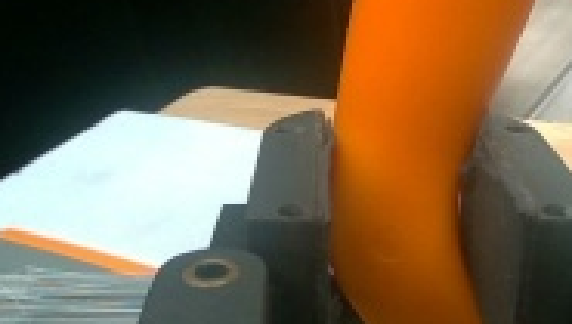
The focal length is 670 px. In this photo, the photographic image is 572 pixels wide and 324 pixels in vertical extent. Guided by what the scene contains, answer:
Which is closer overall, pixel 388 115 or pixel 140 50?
pixel 388 115

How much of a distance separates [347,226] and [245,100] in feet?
2.000

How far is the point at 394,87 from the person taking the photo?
83mm

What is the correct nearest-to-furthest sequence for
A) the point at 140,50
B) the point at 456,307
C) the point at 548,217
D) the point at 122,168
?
the point at 548,217, the point at 456,307, the point at 122,168, the point at 140,50

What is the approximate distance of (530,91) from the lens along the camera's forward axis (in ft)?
6.667

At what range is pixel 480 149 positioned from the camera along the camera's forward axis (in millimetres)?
91

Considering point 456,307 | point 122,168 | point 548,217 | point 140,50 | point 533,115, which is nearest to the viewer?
point 548,217

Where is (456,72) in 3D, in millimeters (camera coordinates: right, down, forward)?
(21, -11, 81)

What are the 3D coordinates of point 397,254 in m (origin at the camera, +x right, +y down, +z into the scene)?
(0.016, 0.013, 0.094)

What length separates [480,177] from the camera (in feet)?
0.287

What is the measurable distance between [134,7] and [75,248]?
1086mm

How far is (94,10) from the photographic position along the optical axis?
1383mm

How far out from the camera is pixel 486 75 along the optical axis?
0.083m

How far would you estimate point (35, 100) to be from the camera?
1.284 meters

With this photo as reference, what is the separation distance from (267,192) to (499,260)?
0.099 feet

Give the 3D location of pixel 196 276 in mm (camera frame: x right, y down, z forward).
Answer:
(-10, 12, 74)

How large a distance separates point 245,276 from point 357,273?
0.100 ft

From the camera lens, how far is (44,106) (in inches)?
51.08

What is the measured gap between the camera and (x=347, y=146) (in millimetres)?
91

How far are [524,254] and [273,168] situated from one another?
33 millimetres

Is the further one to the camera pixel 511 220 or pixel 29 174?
pixel 29 174

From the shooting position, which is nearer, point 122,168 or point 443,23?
point 443,23
